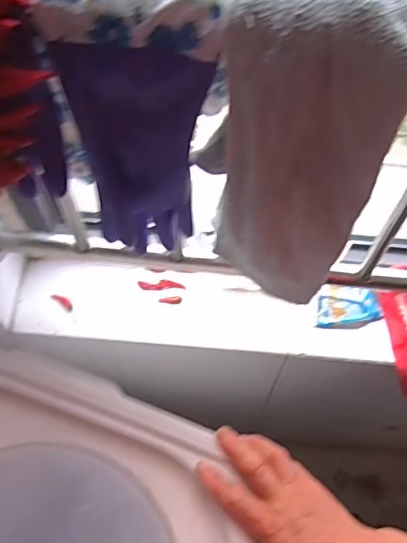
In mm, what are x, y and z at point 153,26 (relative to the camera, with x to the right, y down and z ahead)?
(-34, -168, 359)

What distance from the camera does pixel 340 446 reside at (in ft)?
4.278

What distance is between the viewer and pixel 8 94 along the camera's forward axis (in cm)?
39.4

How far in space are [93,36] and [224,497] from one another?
14.60 inches

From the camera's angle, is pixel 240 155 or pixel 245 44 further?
pixel 240 155

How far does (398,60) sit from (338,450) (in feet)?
3.877

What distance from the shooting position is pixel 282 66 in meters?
0.359

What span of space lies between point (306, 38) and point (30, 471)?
41.3 cm

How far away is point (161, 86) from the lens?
1.307ft

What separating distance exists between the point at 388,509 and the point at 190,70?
1.192 meters

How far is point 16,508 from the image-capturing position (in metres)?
0.424

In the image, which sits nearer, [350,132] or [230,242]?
[350,132]

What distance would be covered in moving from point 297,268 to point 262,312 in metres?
0.243

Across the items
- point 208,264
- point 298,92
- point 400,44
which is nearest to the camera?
point 400,44

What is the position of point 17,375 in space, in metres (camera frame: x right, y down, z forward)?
(-0.168, 0.095, 0.454)

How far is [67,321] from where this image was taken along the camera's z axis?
753mm

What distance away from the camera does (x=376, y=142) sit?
0.391 m

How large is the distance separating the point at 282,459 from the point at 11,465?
9.54 inches

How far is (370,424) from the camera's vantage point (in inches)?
50.20

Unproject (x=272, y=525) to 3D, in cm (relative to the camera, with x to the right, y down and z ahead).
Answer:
(5.6, 20.5, 38.5)

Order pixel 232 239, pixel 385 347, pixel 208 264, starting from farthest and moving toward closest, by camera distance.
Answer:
pixel 385 347 > pixel 208 264 > pixel 232 239

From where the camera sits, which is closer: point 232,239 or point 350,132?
point 350,132

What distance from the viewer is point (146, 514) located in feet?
1.411
